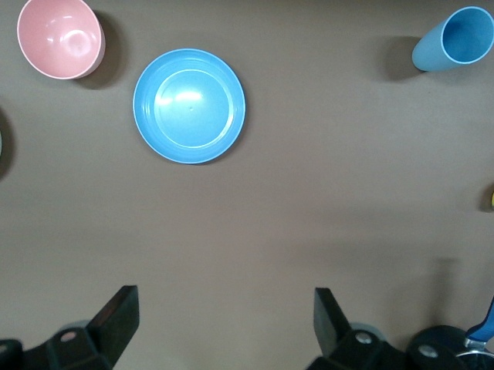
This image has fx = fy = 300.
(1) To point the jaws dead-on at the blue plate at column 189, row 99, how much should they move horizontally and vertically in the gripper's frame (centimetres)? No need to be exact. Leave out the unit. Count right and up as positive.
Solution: (-9, 17)
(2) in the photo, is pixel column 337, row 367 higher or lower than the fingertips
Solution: lower
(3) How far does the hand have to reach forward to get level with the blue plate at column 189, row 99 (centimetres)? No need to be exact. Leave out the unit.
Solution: 40
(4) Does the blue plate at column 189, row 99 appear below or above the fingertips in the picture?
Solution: above
